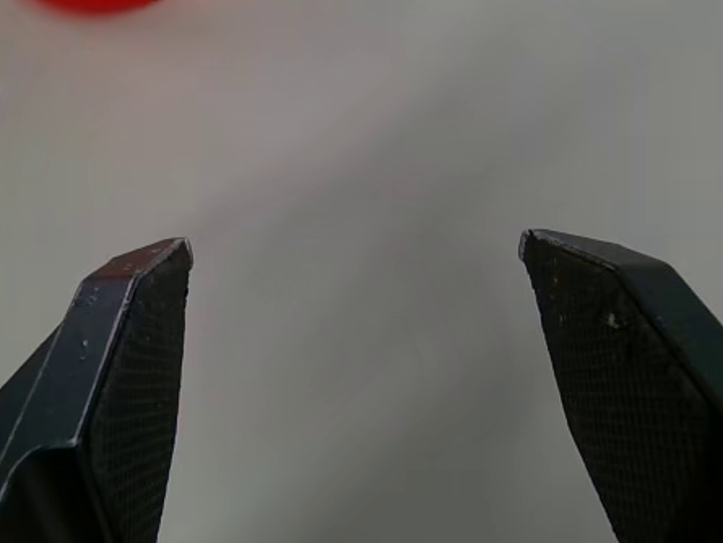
**What's the range from the camera to point x=592, y=366?**
8.5 centimetres

**Let me know the depth of point x=696, y=472.**
6.7 centimetres

**Length of the straight line joining point x=660, y=299 and point x=592, y=366?**
1.4 centimetres

**Quick one: depth of point x=20, y=395?**
6.1 centimetres

**Estimate the camera's range to point x=78, y=524.**
6.0 centimetres

